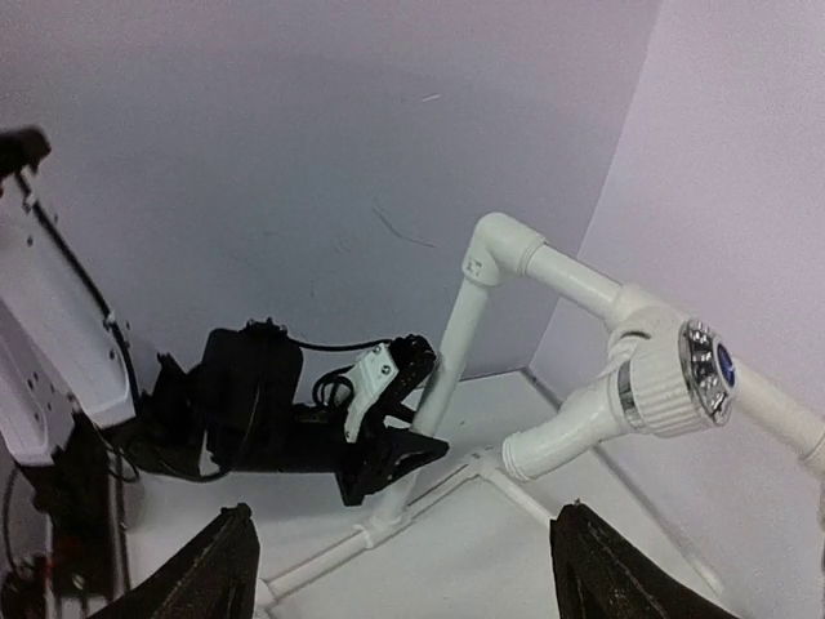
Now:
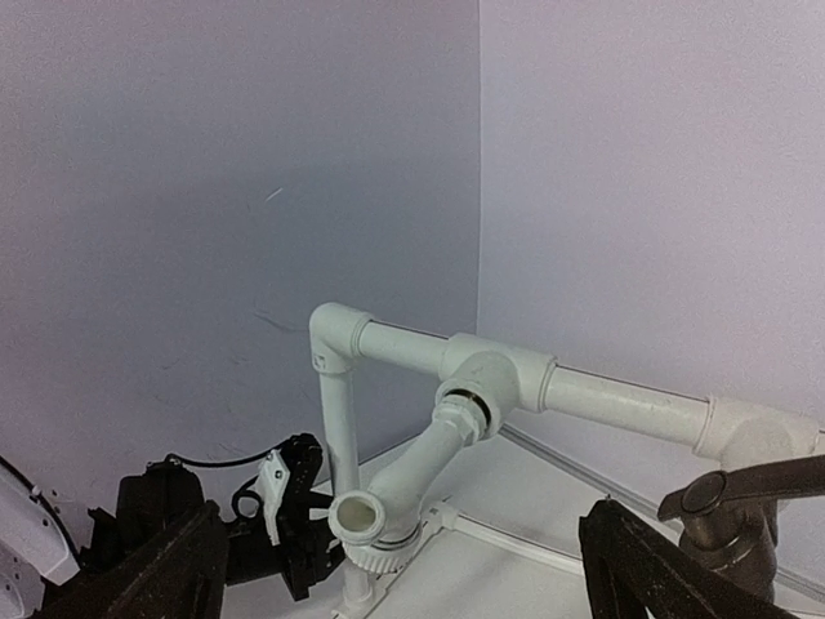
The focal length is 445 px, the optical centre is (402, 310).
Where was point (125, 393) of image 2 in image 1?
[215, 247]
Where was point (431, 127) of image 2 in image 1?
[589, 89]
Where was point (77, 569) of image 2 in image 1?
[133, 415]
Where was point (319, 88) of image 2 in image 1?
[503, 13]
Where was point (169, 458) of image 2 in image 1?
[271, 321]
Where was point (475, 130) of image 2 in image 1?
[624, 108]
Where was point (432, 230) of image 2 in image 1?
[558, 187]
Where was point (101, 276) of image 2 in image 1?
[233, 120]
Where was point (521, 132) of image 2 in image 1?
[669, 126]
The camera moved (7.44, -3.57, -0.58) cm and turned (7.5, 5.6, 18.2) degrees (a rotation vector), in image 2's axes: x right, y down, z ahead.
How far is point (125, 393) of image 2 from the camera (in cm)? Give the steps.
Match in image 1: (215, 247)
Lens distortion: too large to triangulate
Estimated depth ≈ 46.5 cm
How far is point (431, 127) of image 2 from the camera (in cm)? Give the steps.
Match in image 1: (589, 89)
Lens distortion: too large to triangulate
Estimated depth ≈ 64.2 cm
